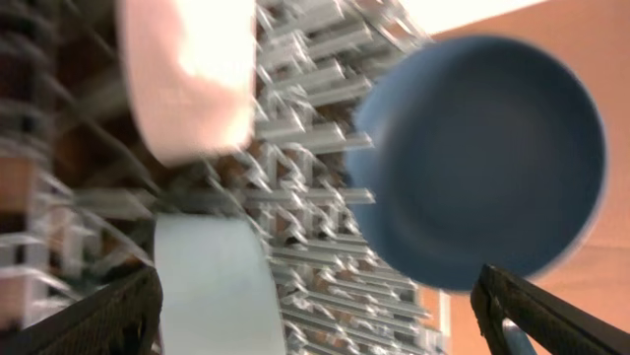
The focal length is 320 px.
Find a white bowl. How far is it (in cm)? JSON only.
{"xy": [187, 68], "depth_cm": 14.0}
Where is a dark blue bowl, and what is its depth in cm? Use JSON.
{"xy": [483, 157], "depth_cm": 27.2}
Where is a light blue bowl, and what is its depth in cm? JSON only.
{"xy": [213, 286], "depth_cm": 14.8}
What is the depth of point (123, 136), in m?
0.212
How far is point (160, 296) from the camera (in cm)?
9.6
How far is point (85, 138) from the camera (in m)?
0.195
